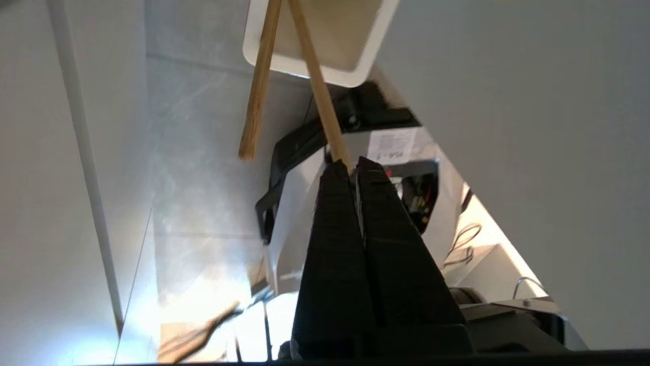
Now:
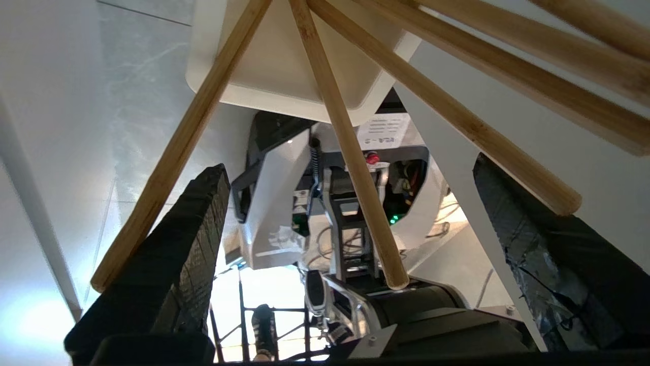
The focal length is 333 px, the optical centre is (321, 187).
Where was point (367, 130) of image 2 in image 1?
[377, 146]
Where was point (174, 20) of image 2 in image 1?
[206, 64]
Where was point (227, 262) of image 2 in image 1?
[253, 294]
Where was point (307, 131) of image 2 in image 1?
[323, 150]
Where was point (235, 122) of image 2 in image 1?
[258, 153]
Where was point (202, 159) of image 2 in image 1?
[229, 190]
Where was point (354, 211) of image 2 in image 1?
hidden
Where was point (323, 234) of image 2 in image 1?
hidden
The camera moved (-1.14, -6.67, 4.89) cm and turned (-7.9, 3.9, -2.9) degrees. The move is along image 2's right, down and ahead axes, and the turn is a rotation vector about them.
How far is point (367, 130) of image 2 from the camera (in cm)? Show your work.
In image 1: (377, 146)
Lens distortion: small
Corrected for the turn = (377, 146) rotated by (7.9, -3.9, 2.9) degrees = (358, 101)
Disparity in y = 101 − 130 = -29 px
Pixels from centre = 101 − 187 = -86 px
Depth = (focal length × move down − pixels from centre × move ahead) / disparity = (333 × (-6.67) − (-86) × 4.89) / (-29) = (-2221.11 − (-420.54)) / (-29) = -1800.57 / (-29) = 62.1 cm
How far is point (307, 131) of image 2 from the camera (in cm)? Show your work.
In image 1: (323, 150)
Lens distortion: small
Corrected for the turn = (323, 150) rotated by (7.9, -3.9, 2.9) degrees = (303, 102)
Disparity in y = 102 − 131 = -29 px
Pixels from centre = 102 − 187 = -85 px
Depth = (focal length × move down − pixels from centre × move ahead) / disparity = (333 × (-6.67) − (-85) × 4.89) / (-29) = (-2221.11 − (-415.65)) / (-29) = -1805.46 / (-29) = 62.3 cm
